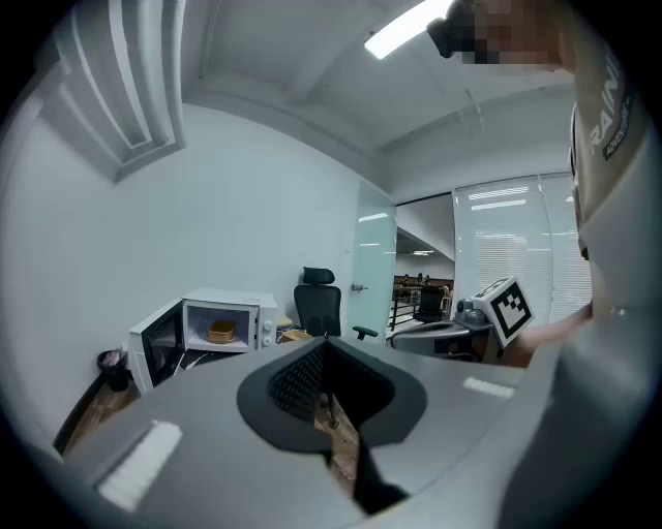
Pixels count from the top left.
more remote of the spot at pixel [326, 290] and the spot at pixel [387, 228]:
The spot at pixel [387, 228]
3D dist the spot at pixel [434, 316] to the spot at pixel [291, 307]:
2.76 metres
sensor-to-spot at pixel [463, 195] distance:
1.45 metres
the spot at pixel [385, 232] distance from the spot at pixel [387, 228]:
0.08 metres
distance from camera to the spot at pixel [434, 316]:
2.61 metres
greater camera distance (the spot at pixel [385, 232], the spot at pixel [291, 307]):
The spot at pixel [385, 232]
